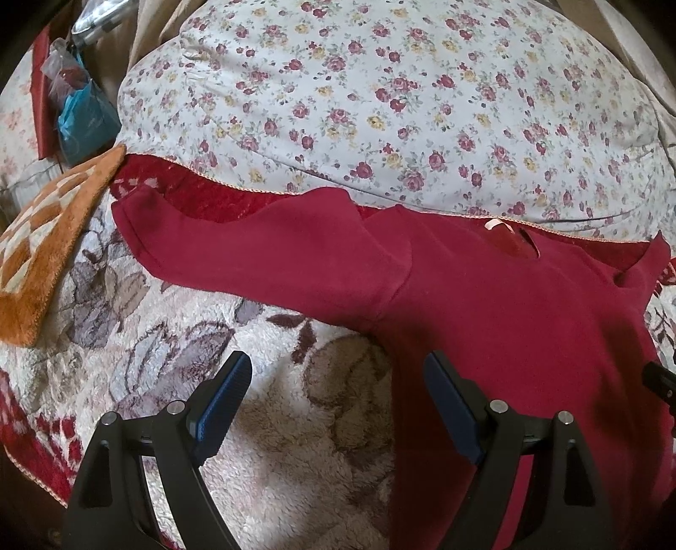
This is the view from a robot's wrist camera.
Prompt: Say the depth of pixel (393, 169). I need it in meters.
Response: 0.344

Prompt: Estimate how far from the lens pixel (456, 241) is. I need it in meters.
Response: 0.256

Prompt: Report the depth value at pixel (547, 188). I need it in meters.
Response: 0.306

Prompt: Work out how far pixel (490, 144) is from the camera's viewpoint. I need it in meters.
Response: 0.306

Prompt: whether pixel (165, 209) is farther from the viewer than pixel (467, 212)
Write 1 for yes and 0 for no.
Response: 0

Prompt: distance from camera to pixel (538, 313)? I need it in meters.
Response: 0.180

